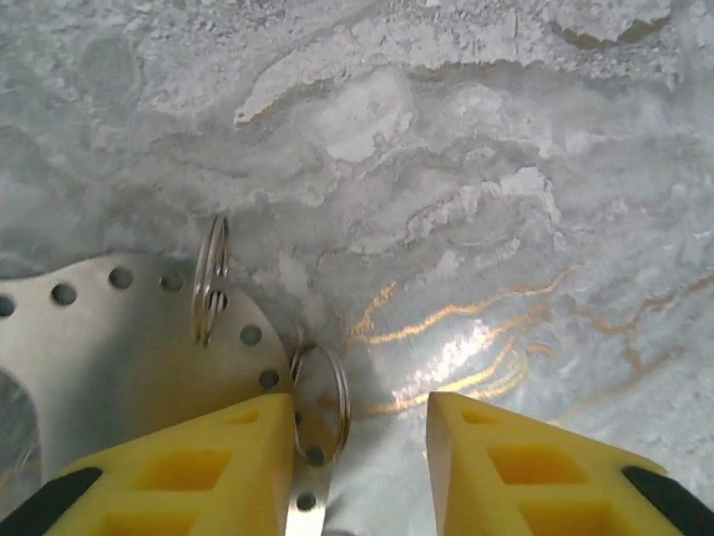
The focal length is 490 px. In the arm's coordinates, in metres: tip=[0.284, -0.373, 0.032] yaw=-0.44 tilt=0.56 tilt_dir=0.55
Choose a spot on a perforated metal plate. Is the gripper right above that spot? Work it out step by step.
Perforated metal plate: at (110, 362)
Where the gripper would land: (339, 400)
Error right in the picture ≈ -0.045 m
Error up in the picture ≈ 0.012 m
Picture right, in the arm's axes = (cos(yaw), sin(yaw)) = (cos(-0.44), sin(-0.44)) = (0.905, -0.426)
Picture up, in the arm's axes = (-sin(yaw), cos(yaw)) = (0.426, 0.905)
Move = error right · picture right + error up · picture up = -0.045 · (0.905, -0.426) + 0.012 · (0.426, 0.905) = (-0.036, 0.030) m
Goal = tip + move = (0.284, -0.373) + (-0.036, 0.030) = (0.248, -0.343) m
Length of the move = √((-0.036)² + 0.030²) = 0.047 m
Lined up (within 0.02 m)? 0.047 ≥ 0.02, so no
